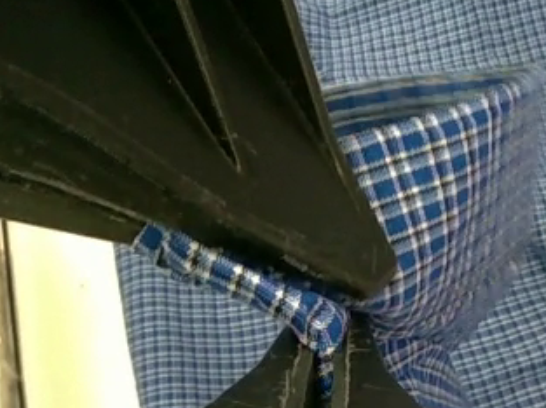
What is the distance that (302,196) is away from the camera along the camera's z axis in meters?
0.115

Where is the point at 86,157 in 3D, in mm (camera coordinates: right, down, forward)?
(-25, -6, 95)

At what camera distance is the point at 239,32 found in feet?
0.401

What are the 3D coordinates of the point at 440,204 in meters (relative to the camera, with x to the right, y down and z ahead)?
(0.033, 0.000, 0.133)

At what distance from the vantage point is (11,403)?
0.441 metres

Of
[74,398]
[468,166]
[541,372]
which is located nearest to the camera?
[468,166]

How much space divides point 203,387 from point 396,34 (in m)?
0.264

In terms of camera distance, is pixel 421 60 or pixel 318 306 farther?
pixel 421 60

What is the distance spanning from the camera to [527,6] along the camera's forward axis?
1.457ft

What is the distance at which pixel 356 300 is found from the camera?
122mm

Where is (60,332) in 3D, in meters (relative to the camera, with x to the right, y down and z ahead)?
(-0.134, 0.082, 0.452)

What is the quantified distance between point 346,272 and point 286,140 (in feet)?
0.081

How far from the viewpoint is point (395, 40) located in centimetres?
46.4

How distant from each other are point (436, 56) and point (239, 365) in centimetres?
23.7

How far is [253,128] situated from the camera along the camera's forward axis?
0.114 metres

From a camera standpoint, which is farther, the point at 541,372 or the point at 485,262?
the point at 541,372

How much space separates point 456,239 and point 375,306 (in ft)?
0.082

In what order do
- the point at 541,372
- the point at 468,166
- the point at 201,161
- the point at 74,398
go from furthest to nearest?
the point at 74,398 → the point at 541,372 → the point at 468,166 → the point at 201,161

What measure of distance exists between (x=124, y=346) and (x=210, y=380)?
0.220 ft

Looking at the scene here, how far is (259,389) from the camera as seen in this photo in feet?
0.319

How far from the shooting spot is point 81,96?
0.094 m

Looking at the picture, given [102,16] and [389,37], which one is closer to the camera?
[102,16]
